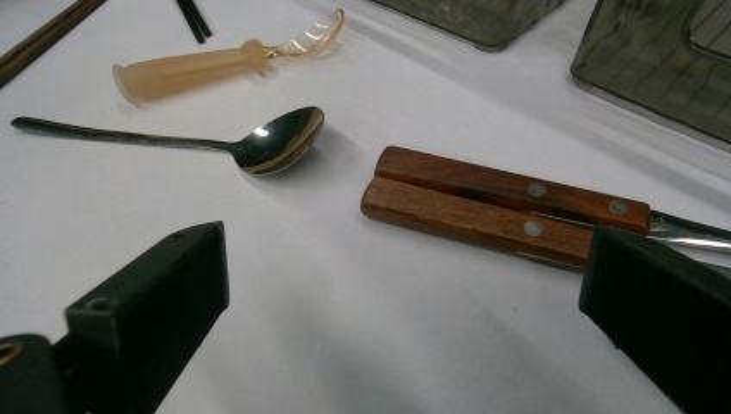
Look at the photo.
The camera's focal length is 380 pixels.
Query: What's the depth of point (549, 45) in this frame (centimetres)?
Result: 19.7 centimetres.
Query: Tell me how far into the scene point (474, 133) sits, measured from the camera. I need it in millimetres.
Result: 166 millimetres.
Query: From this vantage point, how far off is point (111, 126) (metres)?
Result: 0.198 metres.
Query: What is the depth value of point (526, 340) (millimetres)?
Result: 114 millimetres.
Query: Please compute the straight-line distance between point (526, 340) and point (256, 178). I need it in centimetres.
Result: 12.2 centimetres.
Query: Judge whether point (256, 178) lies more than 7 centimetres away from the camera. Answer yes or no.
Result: Yes.
